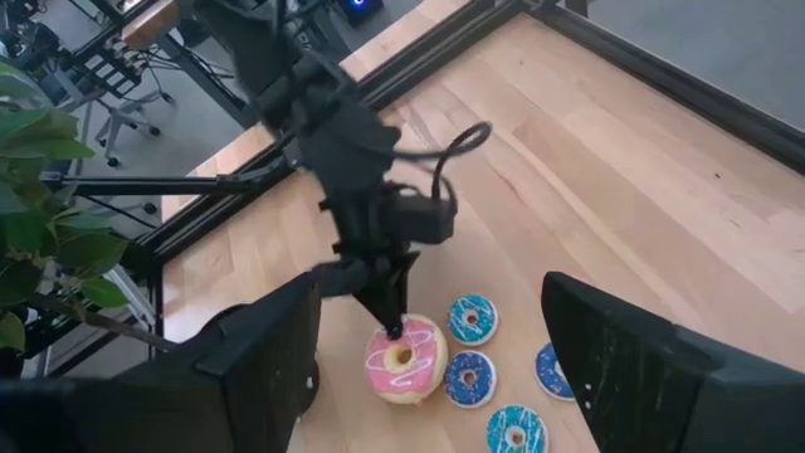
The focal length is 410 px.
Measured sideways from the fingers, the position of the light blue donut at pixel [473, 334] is 0.058 m to the right.
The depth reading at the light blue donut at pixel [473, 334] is 0.386 m.
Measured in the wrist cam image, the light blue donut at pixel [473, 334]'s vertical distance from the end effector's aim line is 0.176 m down.
